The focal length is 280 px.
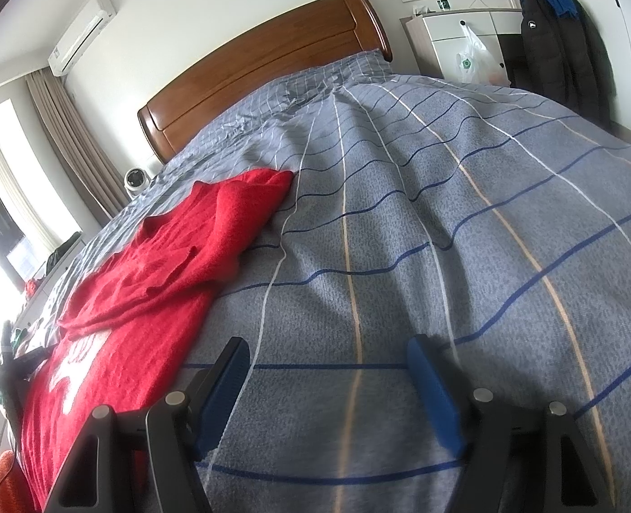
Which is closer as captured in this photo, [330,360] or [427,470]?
[427,470]

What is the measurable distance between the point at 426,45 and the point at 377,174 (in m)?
1.512

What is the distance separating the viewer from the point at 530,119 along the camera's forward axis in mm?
149

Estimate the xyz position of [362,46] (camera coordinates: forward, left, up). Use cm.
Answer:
(129.0, -25.7, 125.0)

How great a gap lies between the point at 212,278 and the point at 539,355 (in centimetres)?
17.7

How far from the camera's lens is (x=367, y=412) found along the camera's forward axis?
3.16 inches

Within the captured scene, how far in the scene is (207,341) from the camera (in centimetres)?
13.8

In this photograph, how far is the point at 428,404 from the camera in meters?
0.072

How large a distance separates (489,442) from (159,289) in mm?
214

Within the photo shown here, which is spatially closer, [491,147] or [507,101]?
[491,147]

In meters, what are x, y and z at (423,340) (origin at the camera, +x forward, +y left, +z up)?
(0.086, -0.036, -0.028)

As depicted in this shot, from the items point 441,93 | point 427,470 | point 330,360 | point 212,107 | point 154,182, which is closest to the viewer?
point 427,470

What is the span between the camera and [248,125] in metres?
1.151

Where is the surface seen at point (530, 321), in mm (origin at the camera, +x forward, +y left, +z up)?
(70, -70, -21)

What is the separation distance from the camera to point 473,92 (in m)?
0.237

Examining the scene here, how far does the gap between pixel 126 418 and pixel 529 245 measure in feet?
0.520

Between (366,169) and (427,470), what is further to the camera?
(366,169)

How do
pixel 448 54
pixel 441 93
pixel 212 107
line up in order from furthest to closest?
pixel 212 107 → pixel 448 54 → pixel 441 93

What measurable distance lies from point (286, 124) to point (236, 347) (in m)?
0.619

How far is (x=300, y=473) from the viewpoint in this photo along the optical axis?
0.231 ft

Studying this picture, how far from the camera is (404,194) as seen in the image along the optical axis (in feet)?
0.557

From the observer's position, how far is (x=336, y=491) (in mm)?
62

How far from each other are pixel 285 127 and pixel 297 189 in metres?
0.338
